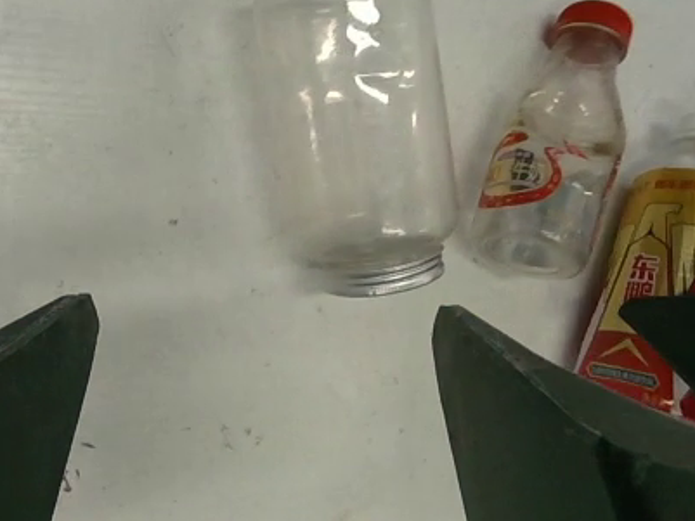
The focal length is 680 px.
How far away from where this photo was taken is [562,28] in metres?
0.373

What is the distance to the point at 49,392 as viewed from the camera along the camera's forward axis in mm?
120

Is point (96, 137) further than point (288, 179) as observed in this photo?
No

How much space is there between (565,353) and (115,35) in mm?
312

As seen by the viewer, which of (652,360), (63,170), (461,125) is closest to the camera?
(63,170)

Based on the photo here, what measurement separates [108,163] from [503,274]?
22.5 cm

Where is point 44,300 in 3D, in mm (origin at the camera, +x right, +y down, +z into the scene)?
(-117, 16, 254)

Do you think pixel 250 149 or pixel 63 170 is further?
pixel 250 149

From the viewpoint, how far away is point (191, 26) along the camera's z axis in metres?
0.276

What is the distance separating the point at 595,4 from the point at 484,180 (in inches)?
4.31

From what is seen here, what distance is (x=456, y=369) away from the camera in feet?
0.432

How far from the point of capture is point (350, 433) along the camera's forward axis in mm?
341

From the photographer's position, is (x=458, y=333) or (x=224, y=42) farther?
(x=224, y=42)

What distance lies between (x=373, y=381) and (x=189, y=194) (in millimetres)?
134

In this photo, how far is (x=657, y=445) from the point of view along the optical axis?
7.7 cm

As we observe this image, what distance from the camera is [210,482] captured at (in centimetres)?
30.1

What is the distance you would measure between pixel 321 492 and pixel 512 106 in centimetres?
22.7

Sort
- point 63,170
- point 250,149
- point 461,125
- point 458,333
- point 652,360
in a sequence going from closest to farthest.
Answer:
point 458,333
point 63,170
point 250,149
point 461,125
point 652,360

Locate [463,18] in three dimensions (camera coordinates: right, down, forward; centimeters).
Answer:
(6.0, -12.6, 35.7)

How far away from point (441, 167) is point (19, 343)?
0.204 metres

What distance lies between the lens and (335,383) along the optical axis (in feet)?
1.092

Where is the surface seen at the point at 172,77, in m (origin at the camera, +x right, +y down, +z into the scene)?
(-0.072, -0.076, 0.274)

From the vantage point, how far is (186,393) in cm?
29.1
